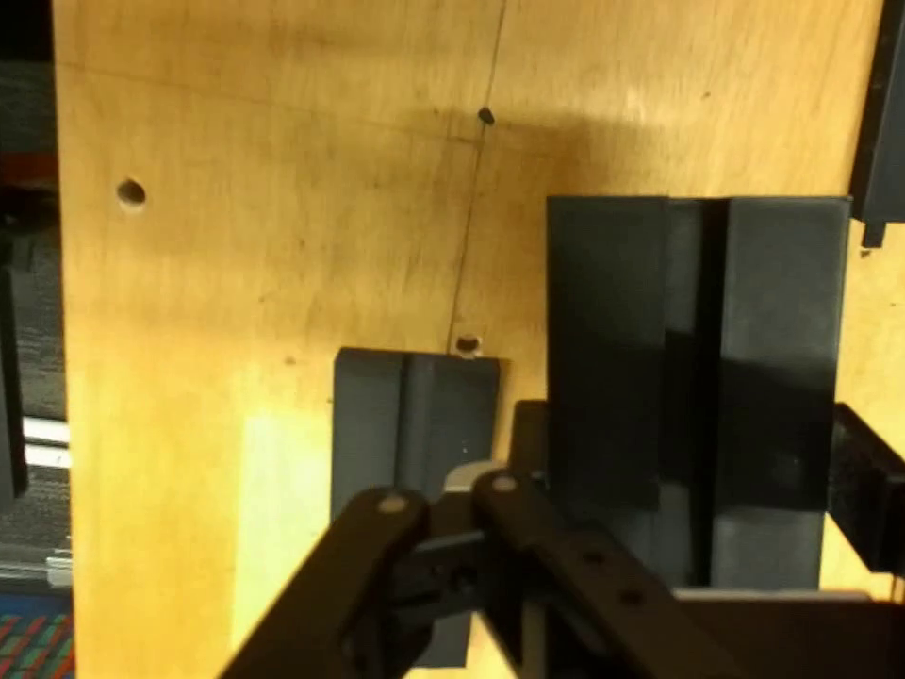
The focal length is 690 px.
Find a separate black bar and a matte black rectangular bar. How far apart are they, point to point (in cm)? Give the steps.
Separate black bar: at (902, 92), depth: about 25.7 cm
Matte black rectangular bar: at (784, 270), depth: about 14.1 cm
Gap across the image: about 11.3 cm
Depth gap = 25.7 - 14.1 = 11.6 cm
Distance = sqrt(gap across the image^2 + depth gap^2) = sqrt(11.3^2 + 11.6^2) = 16.2 cm
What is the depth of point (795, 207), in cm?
13.8
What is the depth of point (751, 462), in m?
0.149
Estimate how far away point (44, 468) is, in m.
1.248
